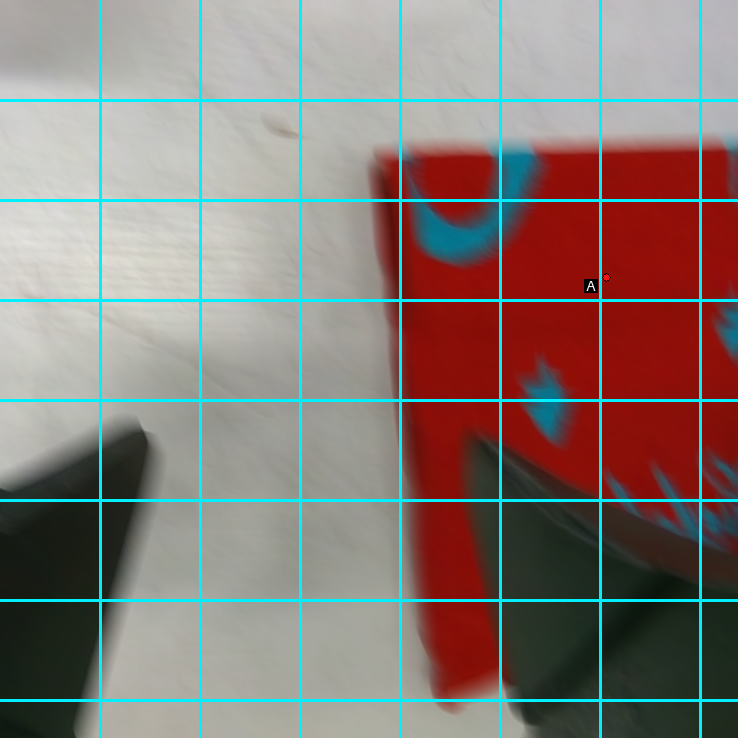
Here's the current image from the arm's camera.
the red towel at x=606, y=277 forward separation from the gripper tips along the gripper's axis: 145 millimeters
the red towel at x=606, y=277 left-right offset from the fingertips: right by 140 millimeters
